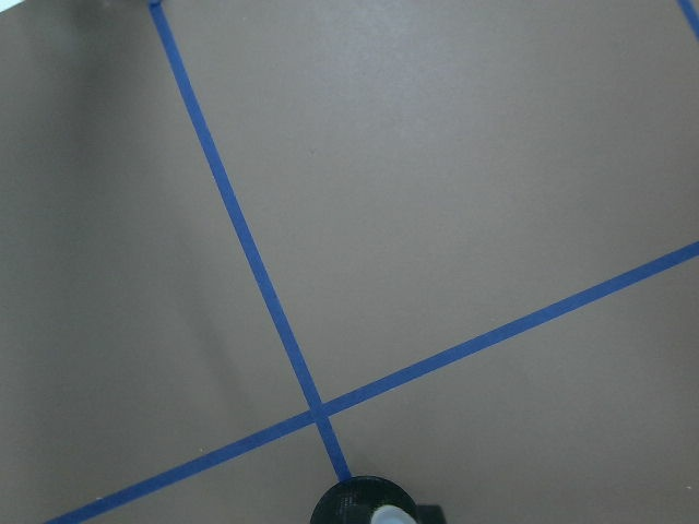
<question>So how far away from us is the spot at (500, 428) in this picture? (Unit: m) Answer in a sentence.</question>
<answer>The distance from the camera to the spot at (500, 428) is 0.388 m.</answer>
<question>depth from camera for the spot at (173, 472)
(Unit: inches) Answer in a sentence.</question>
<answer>Along the camera's viewing axis, the spot at (173, 472) is 15.3 in out.</answer>
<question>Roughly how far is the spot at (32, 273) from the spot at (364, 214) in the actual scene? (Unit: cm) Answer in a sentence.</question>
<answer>The vector from the spot at (32, 273) to the spot at (364, 214) has a length of 27.7 cm.</answer>
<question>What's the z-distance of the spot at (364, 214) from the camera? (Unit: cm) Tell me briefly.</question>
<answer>The spot at (364, 214) is at a depth of 41.3 cm.</answer>
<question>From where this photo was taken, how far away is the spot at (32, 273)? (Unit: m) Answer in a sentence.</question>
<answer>The camera sees the spot at (32, 273) at a depth of 0.412 m.</answer>
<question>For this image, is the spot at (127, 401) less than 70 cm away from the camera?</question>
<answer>Yes</answer>
